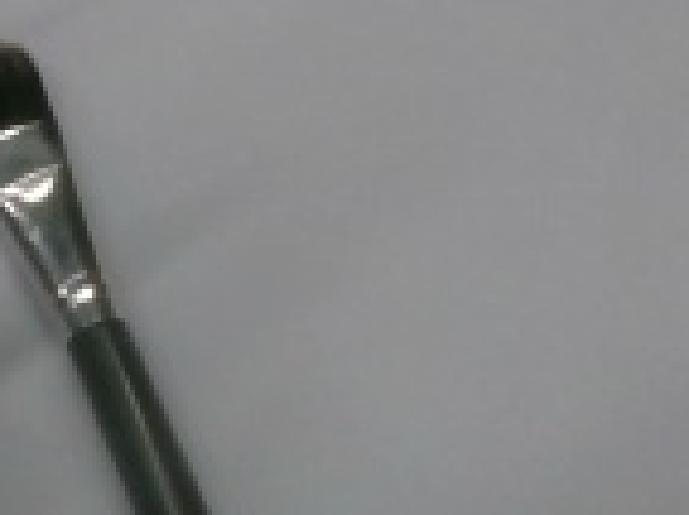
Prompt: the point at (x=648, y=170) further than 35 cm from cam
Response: no

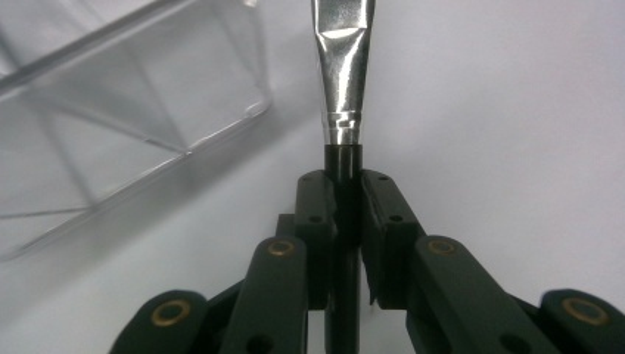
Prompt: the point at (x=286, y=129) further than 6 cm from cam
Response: yes

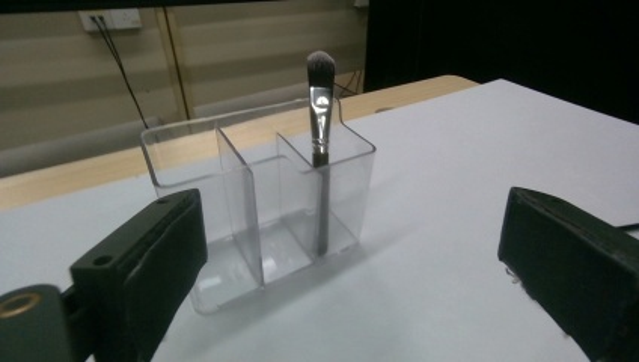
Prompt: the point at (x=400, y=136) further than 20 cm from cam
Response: yes

